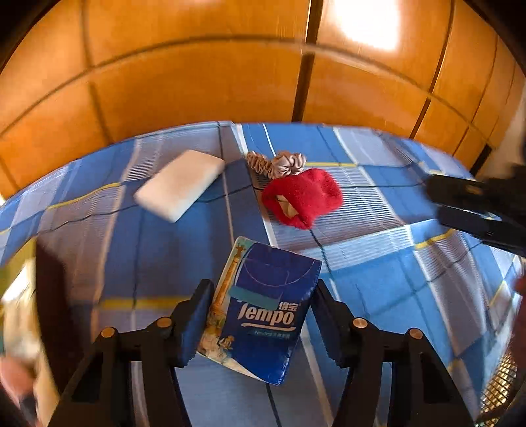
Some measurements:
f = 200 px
In the OpenGL convention, where the camera looks down the negative z axis, which object has a z value nearer to zero, the blue Tempo tissue pack at column 265, row 286 or the beige scrunchie at column 285, row 163?
A: the beige scrunchie B: the blue Tempo tissue pack
-> B
If the aim is to nudge the white block at column 185, row 178 so it ends up nearer the red fuzzy sock at column 313, row 191, should the gripper contact the white block at column 185, row 178 on its right or left side from the camera's perspective?
A: right B: left
-> B
Turn the photo upside down with a half-turn. Is the red fuzzy sock at column 313, row 191 then to the right or left of the white block at column 185, row 178?
A: left B: right
-> A
If the photo is cropped starting at the upper edge, would the blue Tempo tissue pack at column 265, row 286 be removed before the white block at column 185, row 178?
A: no B: yes
-> A
